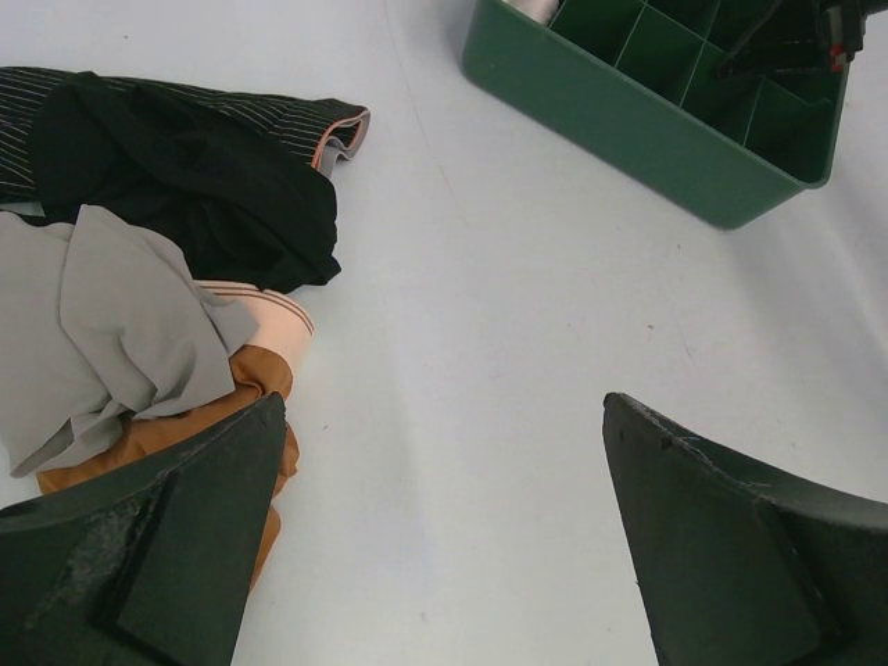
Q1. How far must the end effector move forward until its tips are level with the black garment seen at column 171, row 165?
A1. about 19.0 cm

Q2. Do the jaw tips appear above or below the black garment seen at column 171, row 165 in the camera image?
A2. below

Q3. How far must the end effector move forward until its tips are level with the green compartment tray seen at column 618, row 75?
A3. about 31.5 cm

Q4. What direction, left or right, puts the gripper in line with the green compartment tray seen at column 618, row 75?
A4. right

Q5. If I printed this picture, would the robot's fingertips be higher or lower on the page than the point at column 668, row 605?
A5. higher

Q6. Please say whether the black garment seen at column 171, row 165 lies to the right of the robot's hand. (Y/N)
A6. N

